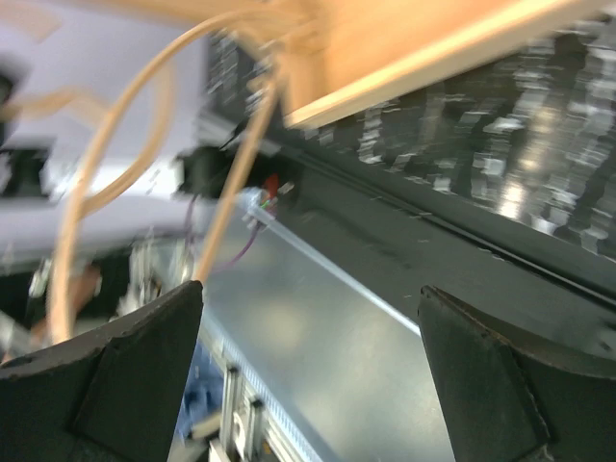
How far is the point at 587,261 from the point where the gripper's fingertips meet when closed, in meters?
0.27

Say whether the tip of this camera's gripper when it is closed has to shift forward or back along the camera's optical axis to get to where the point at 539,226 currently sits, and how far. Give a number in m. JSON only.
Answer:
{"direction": "forward", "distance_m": 0.173}

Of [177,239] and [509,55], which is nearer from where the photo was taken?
[509,55]

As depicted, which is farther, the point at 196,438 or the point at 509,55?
the point at 196,438

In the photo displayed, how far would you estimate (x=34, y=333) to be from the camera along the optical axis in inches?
31.08

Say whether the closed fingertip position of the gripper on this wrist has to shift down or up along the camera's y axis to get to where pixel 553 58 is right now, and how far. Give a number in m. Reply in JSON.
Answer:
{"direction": "up", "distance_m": 0.159}

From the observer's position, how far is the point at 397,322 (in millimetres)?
461

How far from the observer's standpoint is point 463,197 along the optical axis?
372 mm

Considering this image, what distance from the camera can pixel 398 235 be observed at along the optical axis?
43.9cm

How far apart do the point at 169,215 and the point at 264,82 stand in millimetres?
461

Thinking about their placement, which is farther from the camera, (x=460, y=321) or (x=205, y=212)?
(x=205, y=212)

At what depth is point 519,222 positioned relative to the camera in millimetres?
334

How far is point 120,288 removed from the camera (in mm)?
1439

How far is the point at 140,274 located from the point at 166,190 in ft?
3.07

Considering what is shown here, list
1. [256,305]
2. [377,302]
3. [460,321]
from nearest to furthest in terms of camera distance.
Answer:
[460,321]
[377,302]
[256,305]

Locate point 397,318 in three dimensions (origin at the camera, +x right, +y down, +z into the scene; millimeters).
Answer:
(104, 101, 461)

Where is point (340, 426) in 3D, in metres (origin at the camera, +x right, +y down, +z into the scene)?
(0.044, 0.300, 0.587)

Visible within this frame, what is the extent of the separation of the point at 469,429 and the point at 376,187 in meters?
0.38

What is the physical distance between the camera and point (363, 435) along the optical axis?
0.55m

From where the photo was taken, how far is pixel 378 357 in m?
0.50

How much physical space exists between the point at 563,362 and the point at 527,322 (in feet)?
1.04

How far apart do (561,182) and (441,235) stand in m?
0.12

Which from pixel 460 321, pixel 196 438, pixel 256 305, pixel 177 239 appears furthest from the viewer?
pixel 196 438

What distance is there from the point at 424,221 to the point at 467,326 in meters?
0.32

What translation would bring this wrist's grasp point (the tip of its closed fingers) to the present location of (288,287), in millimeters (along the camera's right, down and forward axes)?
(-38, 69, 489)

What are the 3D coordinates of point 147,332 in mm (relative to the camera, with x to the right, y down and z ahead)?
(-44, 26, 100)

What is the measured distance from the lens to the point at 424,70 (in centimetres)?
34.0
